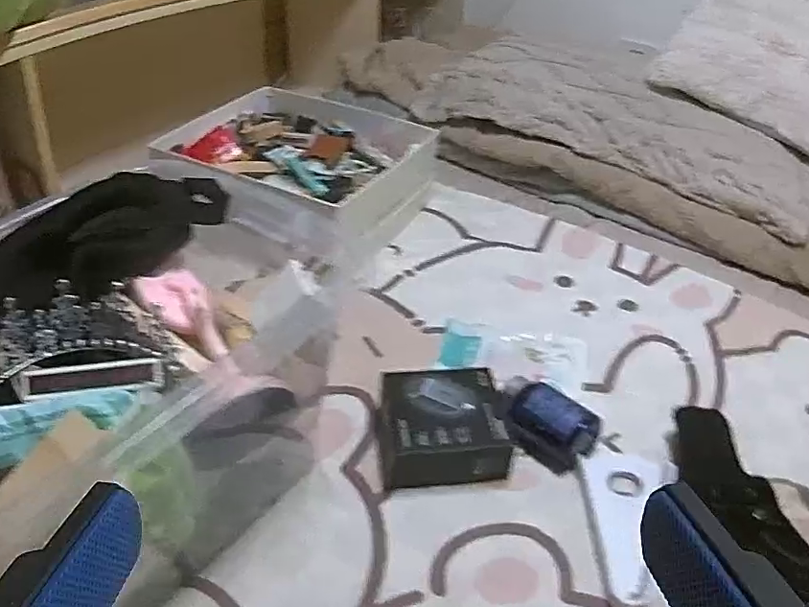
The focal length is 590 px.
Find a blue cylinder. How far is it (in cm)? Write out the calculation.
Location: (553, 408)
Endpoints: (528, 455), (569, 397)
Span in pixels = √((569 − 528)² + (455 − 397)²) = 71 px
Actual span ≈ 6.2 cm
Distance = focal length × actual span / span in pixels = 590 × 6.2 / 71 = 51.5 cm
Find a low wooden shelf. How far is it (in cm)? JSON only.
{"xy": [159, 31], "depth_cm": 94.8}
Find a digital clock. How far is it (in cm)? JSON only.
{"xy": [94, 380], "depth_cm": 31.8}
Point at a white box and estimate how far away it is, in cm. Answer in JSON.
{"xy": [381, 195], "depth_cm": 70.4}
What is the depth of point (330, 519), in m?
0.441
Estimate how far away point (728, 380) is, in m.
0.556
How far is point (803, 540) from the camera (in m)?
0.369
